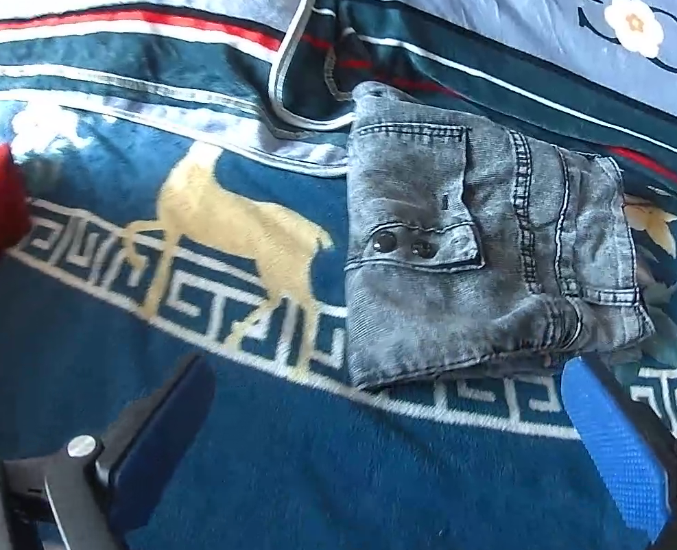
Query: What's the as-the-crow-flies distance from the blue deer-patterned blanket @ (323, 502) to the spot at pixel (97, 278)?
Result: 20.4 cm
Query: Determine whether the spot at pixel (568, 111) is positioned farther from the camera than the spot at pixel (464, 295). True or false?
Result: True
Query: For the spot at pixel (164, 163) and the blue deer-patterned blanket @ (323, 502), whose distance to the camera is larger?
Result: The spot at pixel (164, 163)
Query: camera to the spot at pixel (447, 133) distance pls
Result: 27.4 cm
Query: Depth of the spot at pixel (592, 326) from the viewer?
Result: 22.5 cm
